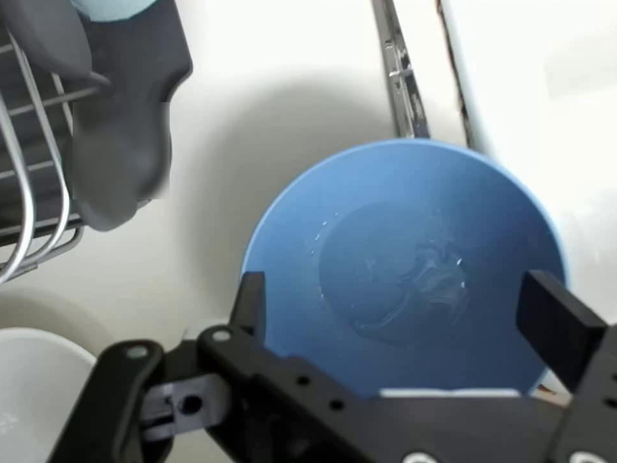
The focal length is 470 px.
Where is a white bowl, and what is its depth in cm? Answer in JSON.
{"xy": [14, 378], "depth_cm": 32.9}
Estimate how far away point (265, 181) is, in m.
0.298
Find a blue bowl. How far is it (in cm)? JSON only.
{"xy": [400, 240], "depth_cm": 25.8}
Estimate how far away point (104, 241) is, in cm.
31.6
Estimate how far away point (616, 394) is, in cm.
8.7
